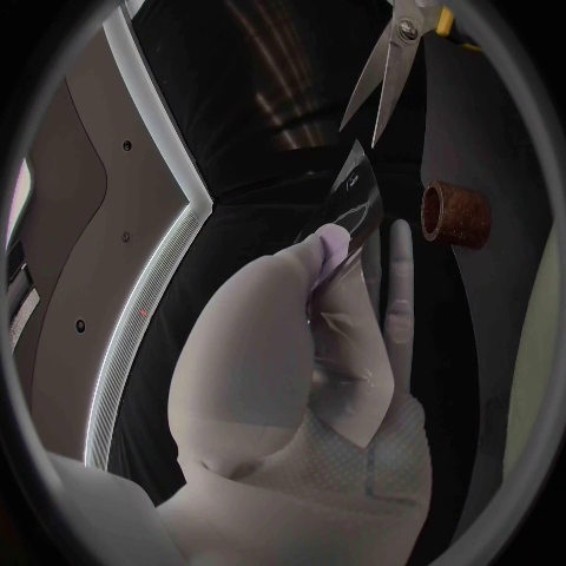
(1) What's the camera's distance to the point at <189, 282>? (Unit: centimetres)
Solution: 95 centimetres.
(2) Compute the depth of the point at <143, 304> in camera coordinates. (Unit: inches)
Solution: 35 inches.
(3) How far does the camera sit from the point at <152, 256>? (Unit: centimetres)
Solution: 95 centimetres.
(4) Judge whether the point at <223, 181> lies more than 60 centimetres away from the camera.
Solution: Yes.
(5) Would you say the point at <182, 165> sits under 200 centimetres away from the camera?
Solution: Yes.
